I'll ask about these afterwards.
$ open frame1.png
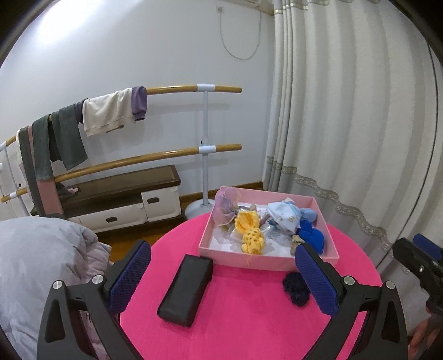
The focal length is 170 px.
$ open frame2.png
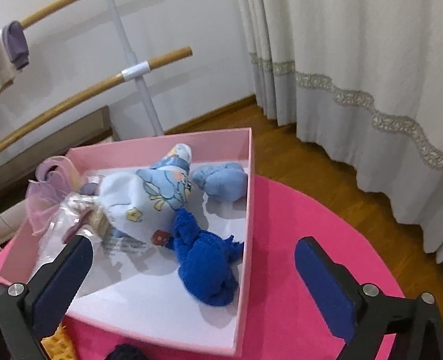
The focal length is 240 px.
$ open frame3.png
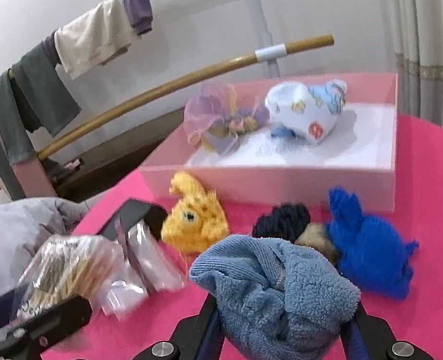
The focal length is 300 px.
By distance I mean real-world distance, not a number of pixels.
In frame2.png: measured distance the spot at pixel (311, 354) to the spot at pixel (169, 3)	1.54 meters.
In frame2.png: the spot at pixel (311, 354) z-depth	0.15 meters.
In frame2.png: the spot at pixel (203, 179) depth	0.25 meters.
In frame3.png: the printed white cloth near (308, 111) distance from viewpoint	0.31 meters.
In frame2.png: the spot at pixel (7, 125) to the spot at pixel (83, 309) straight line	1.50 meters.
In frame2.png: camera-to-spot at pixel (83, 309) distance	0.19 meters.
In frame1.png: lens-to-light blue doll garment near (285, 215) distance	0.36 meters.
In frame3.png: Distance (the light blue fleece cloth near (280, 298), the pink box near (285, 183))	0.18 meters.
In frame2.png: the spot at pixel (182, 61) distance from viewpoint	1.38 meters.
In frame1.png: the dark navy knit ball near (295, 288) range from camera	0.25 meters.
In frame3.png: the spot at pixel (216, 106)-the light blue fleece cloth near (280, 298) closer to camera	The light blue fleece cloth near (280, 298).
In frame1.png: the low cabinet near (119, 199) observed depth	1.19 meters.
